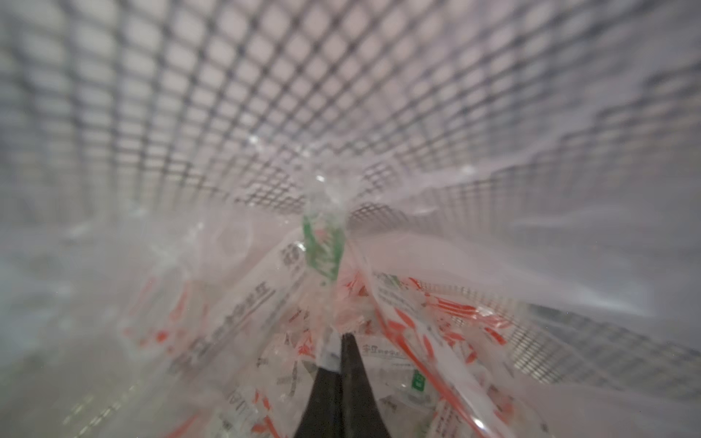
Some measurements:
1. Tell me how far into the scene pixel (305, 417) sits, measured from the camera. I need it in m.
0.060 meters
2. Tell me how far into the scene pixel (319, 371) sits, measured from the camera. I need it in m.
0.075 meters
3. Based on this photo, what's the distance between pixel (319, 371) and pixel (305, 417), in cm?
1.5 centimeters
